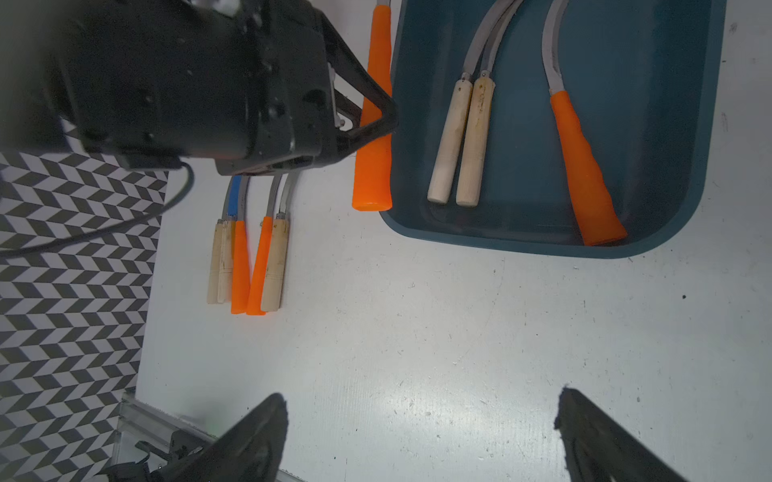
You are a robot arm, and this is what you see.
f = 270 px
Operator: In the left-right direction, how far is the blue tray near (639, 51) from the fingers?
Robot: About 8.3 inches right, I think.
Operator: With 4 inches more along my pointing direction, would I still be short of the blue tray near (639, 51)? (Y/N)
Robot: Y
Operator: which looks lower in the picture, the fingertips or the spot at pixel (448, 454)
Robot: The spot at pixel (448, 454) is lower in the picture.
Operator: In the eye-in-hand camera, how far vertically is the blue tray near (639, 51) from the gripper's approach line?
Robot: Move 5.0 inches up.
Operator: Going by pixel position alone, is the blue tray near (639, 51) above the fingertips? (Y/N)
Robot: Y.
